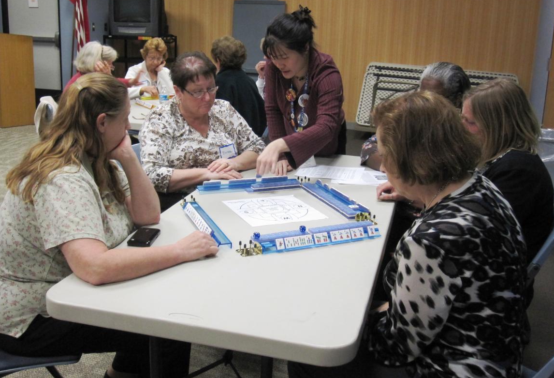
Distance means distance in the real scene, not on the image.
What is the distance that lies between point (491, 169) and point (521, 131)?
0.18m

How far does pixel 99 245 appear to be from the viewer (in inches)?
46.8

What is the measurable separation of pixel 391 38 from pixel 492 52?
1266 mm

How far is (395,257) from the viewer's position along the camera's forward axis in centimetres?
112

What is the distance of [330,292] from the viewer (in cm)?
115

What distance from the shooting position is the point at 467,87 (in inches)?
90.1

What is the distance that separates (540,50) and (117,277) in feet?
19.5

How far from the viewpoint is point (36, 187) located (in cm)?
122

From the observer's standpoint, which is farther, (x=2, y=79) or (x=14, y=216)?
(x=2, y=79)

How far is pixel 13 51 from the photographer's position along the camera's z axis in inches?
256

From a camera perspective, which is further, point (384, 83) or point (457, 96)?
point (384, 83)

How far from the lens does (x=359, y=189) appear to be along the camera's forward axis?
2.03m

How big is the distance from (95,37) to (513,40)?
18.7 ft

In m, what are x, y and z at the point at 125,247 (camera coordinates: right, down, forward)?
(-0.41, 0.16, 1.36)

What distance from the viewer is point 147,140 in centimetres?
217

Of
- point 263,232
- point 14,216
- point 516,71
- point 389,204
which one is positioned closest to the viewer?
point 14,216

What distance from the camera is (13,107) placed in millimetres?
6649

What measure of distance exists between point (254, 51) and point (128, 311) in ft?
20.0

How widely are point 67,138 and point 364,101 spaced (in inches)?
226

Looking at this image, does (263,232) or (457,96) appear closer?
(263,232)

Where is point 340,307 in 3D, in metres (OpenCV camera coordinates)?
(0.14, 0.26, 1.08)

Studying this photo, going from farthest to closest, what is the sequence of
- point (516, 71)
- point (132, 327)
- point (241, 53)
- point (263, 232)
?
point (516, 71)
point (241, 53)
point (263, 232)
point (132, 327)

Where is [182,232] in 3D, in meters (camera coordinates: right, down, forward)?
(-0.28, 0.13, 1.49)
